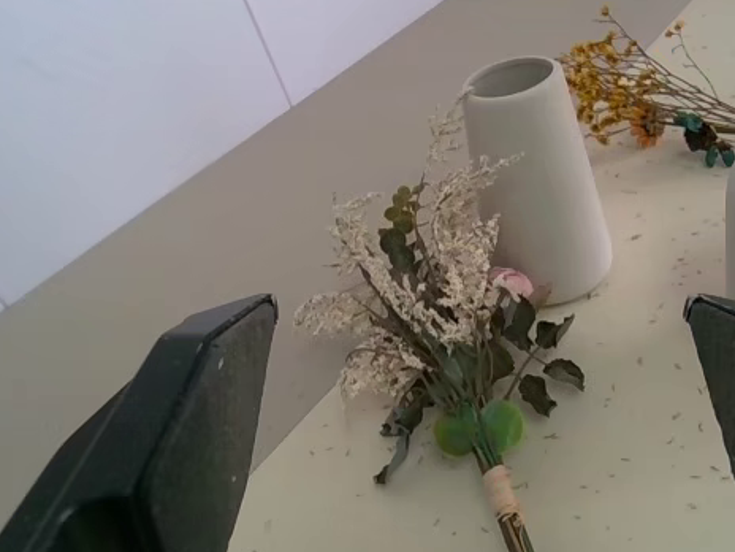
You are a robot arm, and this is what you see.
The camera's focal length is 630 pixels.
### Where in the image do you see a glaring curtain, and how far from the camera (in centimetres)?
I'd need a view that shows the glaring curtain, and this one doesn't.

